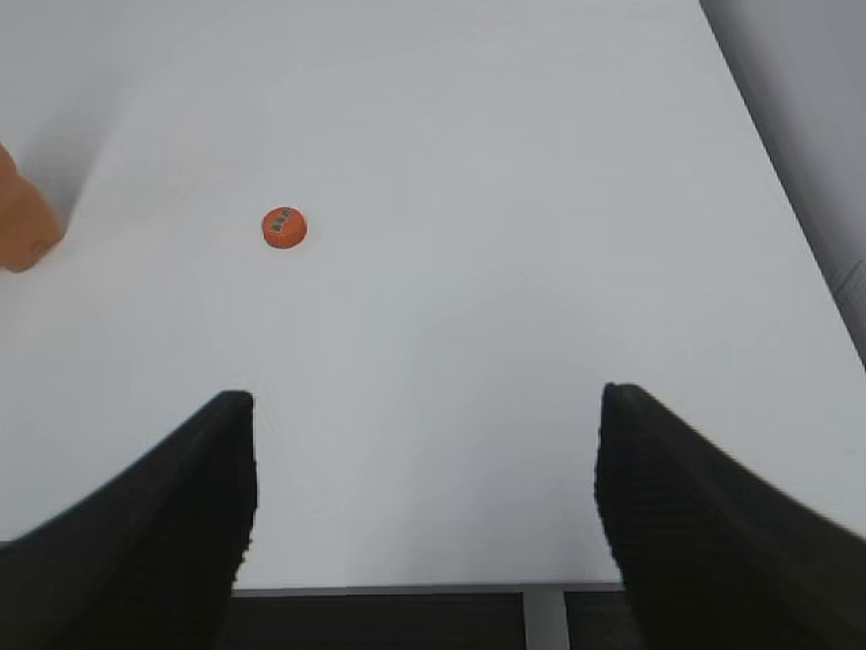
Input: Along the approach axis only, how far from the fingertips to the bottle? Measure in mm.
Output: 332
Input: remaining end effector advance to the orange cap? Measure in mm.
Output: 341
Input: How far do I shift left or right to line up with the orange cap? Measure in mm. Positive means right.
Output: -93
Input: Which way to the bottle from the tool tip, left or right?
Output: left
